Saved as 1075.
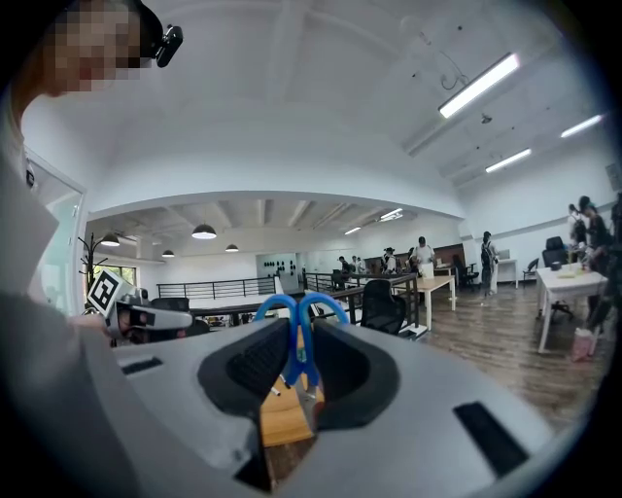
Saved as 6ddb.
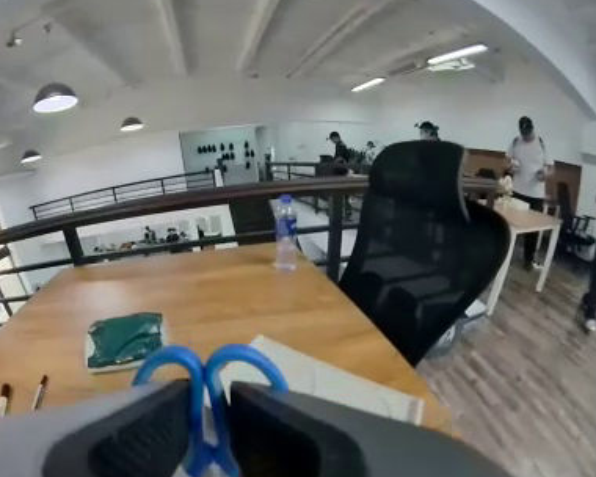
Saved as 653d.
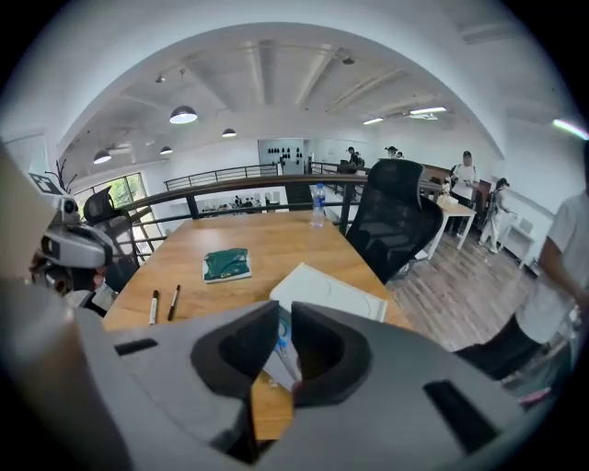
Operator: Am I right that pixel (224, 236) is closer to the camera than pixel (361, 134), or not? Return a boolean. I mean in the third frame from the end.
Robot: False
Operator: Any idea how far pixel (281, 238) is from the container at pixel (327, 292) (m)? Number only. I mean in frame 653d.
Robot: 0.40
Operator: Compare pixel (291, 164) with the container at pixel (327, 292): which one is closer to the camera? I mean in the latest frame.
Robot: container at pixel (327, 292)
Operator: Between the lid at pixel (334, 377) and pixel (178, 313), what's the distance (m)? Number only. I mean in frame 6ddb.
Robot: 0.40
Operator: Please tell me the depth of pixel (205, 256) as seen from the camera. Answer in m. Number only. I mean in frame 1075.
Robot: 5.29
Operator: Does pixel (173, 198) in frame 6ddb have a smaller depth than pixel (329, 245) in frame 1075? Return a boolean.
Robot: True
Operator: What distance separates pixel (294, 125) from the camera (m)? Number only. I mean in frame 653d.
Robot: 4.35
